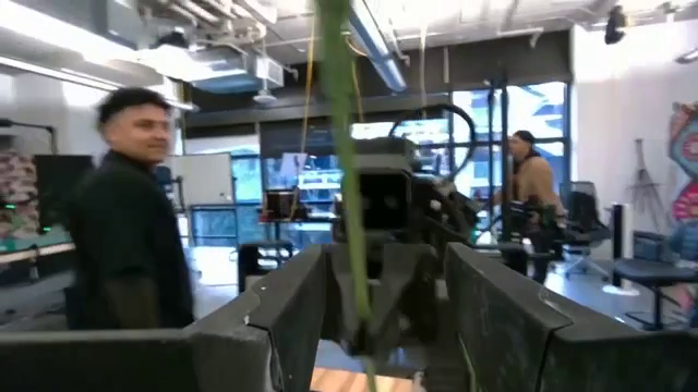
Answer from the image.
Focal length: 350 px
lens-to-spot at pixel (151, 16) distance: 3.57 m
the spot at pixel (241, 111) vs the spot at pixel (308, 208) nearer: the spot at pixel (308, 208)
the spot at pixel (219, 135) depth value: 5.23 m
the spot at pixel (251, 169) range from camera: 5.13 m
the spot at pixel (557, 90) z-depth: 4.40 m
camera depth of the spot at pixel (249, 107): 5.13 m
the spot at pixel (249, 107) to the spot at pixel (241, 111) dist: 0.14 m
